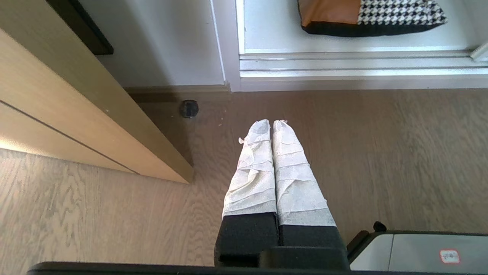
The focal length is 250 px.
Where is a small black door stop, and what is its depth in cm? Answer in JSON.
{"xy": [189, 108], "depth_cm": 80.8}
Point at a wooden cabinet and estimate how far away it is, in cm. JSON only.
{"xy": [68, 114], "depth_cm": 31.5}
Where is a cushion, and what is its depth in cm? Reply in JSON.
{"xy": [371, 16], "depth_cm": 72.2}
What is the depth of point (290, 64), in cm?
79.2
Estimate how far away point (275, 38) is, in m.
0.82
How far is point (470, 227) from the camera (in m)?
0.68
